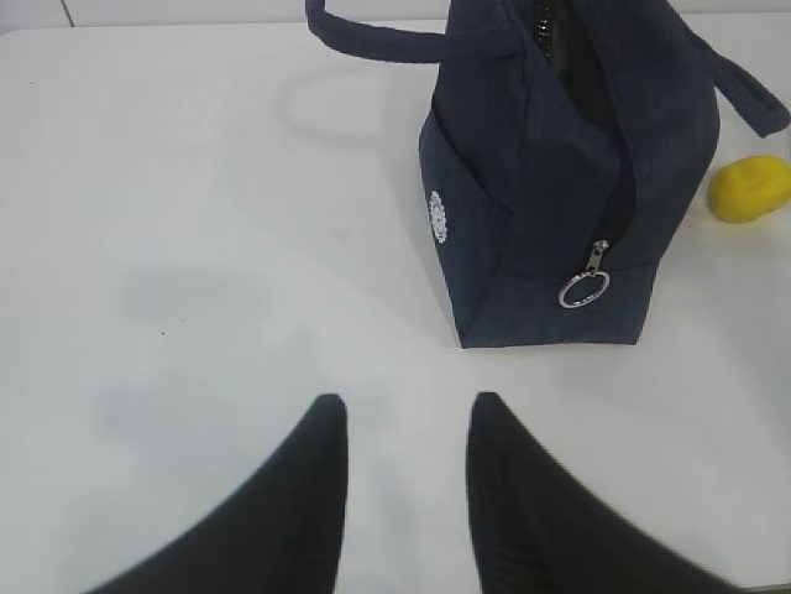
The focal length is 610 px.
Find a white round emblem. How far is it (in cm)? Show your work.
Location: (436, 217)
Opposite edges: (433, 190), (442, 244)
Span in pixels = √((442 − 433)² + (244 − 190)²) = 55 px
True span ≈ 3.7 cm
Depth = focal length × true span / span in pixels = 610 × 3.7 / 55 = 41.0 cm
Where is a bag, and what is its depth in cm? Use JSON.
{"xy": [556, 187], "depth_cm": 31.3}
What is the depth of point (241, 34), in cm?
62.4
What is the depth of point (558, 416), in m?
0.394
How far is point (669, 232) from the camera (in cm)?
34.0
